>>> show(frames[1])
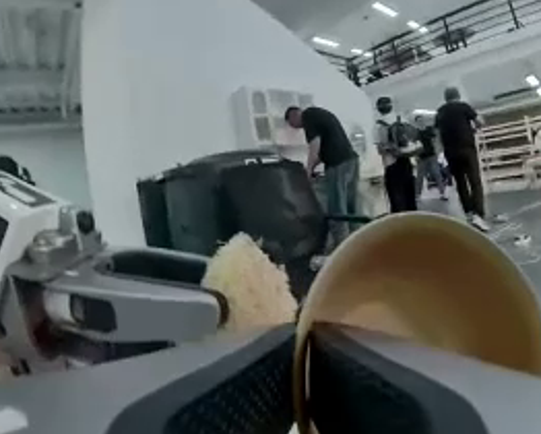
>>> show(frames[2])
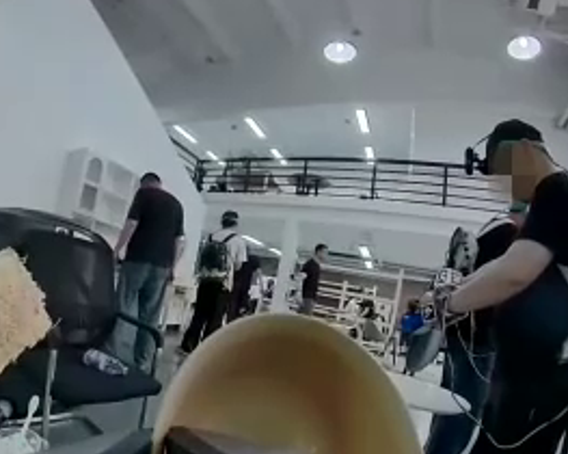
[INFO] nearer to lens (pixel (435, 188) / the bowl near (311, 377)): The bowl near (311, 377).
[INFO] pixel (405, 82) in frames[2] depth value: 652 centimetres.
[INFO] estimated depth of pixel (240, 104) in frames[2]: 737 centimetres.
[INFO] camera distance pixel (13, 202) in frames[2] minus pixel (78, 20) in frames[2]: -50 centimetres.
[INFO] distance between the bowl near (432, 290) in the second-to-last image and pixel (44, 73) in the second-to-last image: 456 centimetres.
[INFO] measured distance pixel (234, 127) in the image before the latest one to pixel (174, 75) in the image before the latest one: 82 centimetres.
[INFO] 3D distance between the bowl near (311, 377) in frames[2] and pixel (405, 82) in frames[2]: 739 centimetres.
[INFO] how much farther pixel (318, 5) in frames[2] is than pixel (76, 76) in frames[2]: 290 centimetres.
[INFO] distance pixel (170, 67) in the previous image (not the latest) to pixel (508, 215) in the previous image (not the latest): 419 centimetres.
